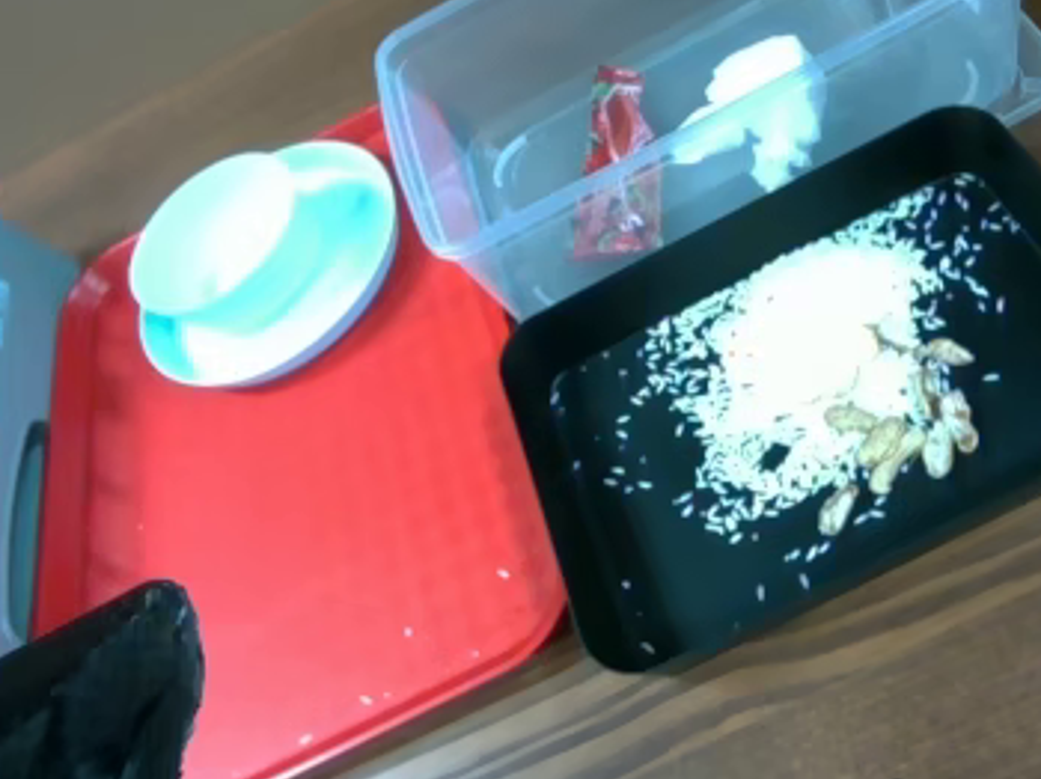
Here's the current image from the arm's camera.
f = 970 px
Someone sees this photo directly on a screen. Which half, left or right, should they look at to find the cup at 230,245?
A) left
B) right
A
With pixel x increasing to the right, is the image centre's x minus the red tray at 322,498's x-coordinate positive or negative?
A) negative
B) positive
B
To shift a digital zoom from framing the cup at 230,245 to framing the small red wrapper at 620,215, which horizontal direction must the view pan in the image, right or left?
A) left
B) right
B
